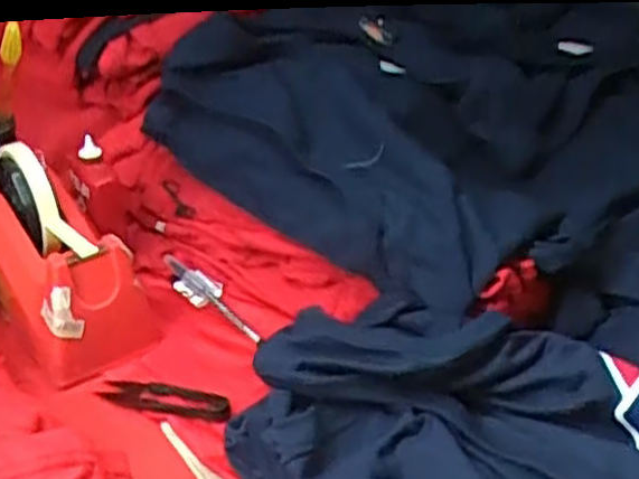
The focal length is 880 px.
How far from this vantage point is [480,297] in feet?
1.789

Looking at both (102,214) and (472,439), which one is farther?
(102,214)

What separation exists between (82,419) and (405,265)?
237mm

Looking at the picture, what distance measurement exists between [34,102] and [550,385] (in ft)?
1.588

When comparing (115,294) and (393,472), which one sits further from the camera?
(115,294)

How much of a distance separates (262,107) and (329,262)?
0.421 feet

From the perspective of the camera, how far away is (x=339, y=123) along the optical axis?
60.7cm

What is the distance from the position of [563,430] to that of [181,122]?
1.209 feet

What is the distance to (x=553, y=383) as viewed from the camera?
1.700 ft

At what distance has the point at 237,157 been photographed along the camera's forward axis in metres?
0.660

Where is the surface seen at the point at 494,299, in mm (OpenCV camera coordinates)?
(110, 38, 549)

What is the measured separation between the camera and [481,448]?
497mm

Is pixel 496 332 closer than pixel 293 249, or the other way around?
pixel 496 332

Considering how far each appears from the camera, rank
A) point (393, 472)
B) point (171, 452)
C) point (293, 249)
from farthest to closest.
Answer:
1. point (293, 249)
2. point (171, 452)
3. point (393, 472)

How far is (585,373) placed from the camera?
51.4 centimetres

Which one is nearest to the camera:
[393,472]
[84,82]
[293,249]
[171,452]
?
[393,472]

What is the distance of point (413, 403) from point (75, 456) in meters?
0.193

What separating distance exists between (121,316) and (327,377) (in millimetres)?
154

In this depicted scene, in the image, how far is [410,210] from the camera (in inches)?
21.88

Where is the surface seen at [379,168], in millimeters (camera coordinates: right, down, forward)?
(41, -48, 597)

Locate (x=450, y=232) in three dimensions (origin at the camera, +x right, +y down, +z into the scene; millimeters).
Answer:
(79, -4, 529)

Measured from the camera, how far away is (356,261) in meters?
0.563

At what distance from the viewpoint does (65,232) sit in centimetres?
59.1
